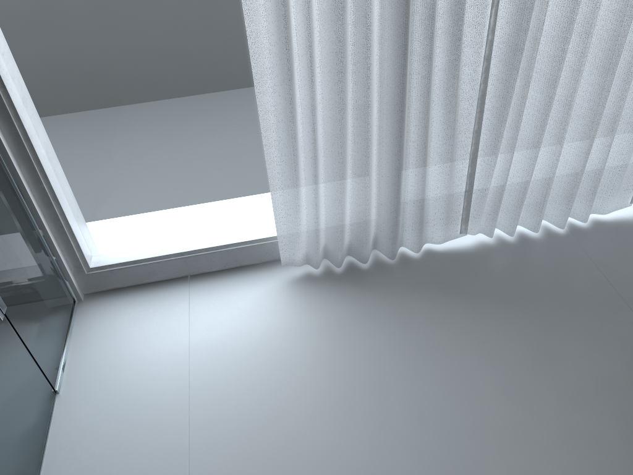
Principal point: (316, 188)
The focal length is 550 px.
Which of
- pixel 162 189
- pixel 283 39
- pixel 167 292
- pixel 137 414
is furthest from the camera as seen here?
pixel 167 292

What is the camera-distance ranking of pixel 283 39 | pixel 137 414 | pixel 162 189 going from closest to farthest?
pixel 283 39 < pixel 137 414 < pixel 162 189

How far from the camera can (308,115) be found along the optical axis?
1438 mm

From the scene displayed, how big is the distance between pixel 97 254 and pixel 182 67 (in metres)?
0.72

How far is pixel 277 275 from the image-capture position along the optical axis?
5.90ft

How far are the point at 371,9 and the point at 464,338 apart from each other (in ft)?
3.09

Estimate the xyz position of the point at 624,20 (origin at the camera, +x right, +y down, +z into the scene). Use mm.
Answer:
(793, -433, 1408)

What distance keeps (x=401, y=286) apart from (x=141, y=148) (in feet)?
2.93

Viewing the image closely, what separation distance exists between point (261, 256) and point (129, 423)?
2.07ft

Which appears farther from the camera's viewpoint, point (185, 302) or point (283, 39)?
point (185, 302)

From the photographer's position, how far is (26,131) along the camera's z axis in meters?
1.41

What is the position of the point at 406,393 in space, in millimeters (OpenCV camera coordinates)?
(238, 539, 1442)

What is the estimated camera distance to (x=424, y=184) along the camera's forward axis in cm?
165

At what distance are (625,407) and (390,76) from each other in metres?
1.03

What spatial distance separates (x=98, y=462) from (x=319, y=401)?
1.85 ft

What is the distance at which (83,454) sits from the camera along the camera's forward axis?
1.37m

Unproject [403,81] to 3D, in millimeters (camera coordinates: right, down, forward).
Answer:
(221, -271, 1388)

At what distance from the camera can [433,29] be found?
1340mm

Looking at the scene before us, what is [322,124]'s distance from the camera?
1.51 meters

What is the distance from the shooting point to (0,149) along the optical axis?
1.39 metres

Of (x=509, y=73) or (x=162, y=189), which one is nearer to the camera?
(x=509, y=73)

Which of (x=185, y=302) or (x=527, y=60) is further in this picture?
(x=185, y=302)

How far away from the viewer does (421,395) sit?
1.43 m
